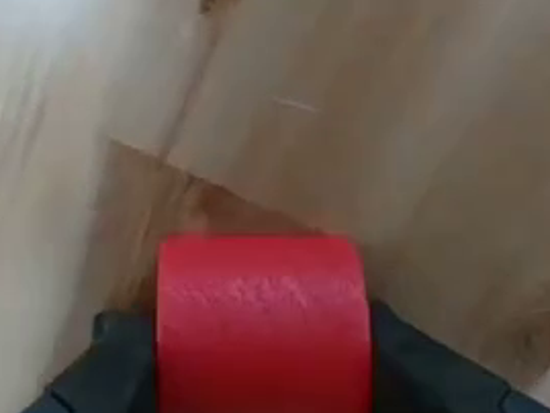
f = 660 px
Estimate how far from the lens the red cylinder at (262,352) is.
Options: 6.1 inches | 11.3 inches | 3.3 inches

3.3 inches

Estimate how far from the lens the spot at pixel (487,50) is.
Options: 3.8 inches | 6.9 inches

3.8 inches

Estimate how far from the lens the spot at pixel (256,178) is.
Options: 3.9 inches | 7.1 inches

3.9 inches

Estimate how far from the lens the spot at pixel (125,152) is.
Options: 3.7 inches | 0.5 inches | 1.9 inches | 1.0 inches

3.7 inches

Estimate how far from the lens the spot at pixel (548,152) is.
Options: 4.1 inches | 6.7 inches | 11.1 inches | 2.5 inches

4.1 inches

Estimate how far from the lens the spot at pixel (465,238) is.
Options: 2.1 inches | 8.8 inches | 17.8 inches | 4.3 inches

4.3 inches

